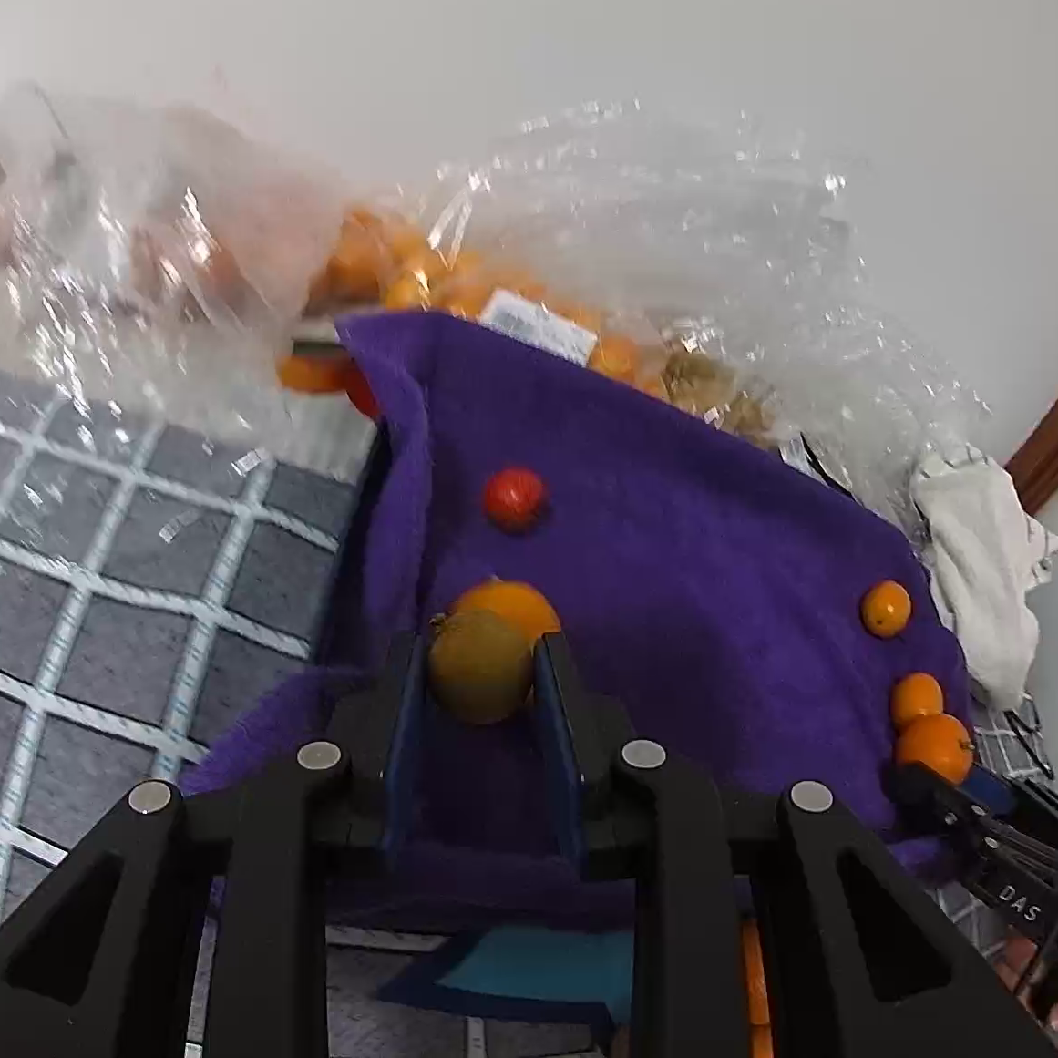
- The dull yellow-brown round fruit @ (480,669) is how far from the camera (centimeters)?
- 11.1 centimeters
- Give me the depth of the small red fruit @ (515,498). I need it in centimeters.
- 19.4 centimeters
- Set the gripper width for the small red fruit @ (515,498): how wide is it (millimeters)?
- 22 millimeters
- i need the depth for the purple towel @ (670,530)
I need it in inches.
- 9.7 inches
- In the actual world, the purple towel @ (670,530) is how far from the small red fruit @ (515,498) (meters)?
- 0.092 meters
